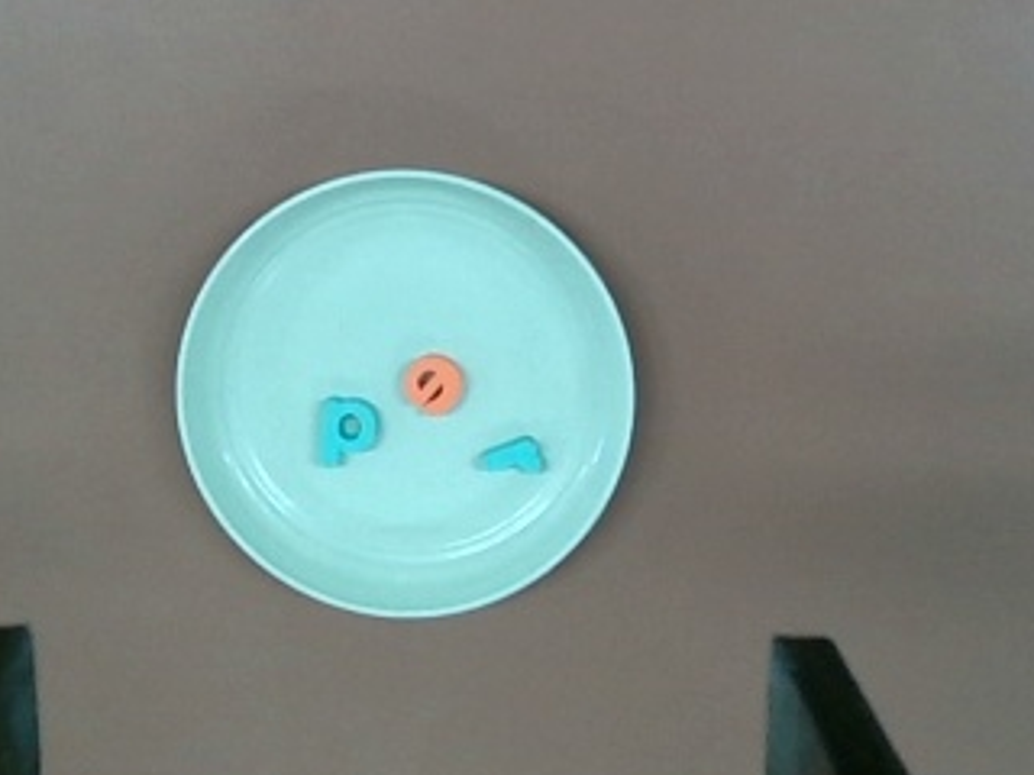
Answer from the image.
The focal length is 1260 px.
- For a 40 cm opening, is the green plate narrow enough? Yes or no?
- Yes.
- Give me the depth of the green plate.
- 55.3 cm.
